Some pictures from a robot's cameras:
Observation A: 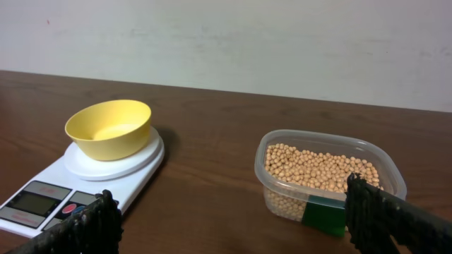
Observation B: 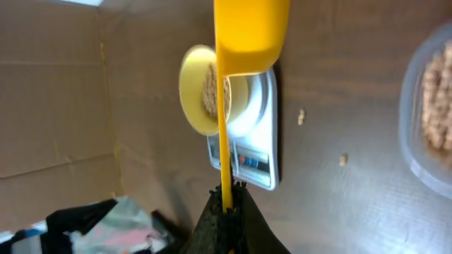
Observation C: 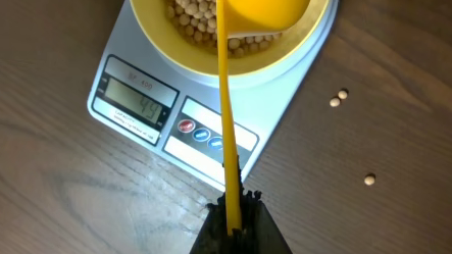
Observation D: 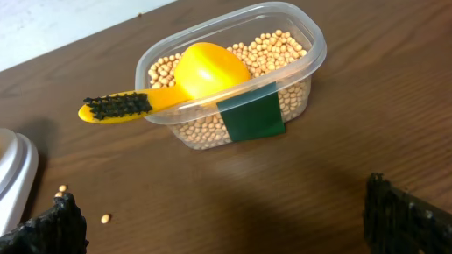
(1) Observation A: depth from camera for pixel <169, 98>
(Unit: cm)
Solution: about 60.0 cm
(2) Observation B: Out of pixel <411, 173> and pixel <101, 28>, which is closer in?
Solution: pixel <411, 173>
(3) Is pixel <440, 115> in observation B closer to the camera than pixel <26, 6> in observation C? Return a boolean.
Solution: true
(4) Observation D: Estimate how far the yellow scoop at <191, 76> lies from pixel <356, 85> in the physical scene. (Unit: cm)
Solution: about 16.2 cm
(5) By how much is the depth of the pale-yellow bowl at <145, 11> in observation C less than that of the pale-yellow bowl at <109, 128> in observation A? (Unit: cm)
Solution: 18.4 cm
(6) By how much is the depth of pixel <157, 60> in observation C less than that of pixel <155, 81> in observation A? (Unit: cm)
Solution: 41.5 cm
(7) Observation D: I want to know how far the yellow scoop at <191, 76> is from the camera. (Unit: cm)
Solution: about 21.7 cm
